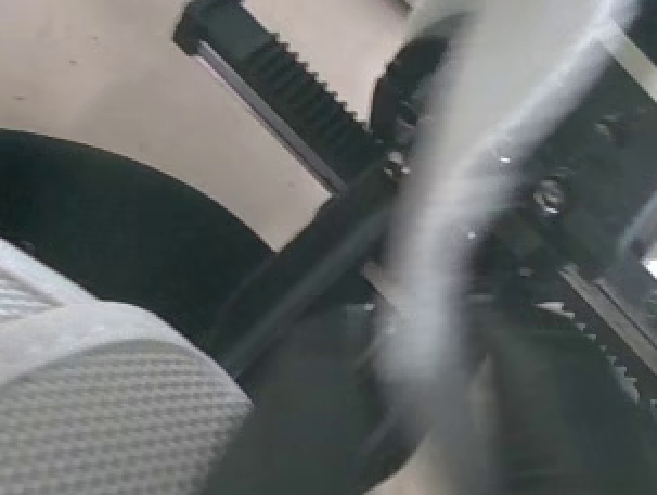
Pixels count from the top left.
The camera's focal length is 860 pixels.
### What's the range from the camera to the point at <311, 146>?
approximately 143 millimeters

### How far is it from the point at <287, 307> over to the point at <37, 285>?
approximately 38 millimeters

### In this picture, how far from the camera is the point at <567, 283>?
approximately 114 millimeters

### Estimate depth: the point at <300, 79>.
approximately 147 millimeters

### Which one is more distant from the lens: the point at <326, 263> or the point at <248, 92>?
the point at <248, 92>

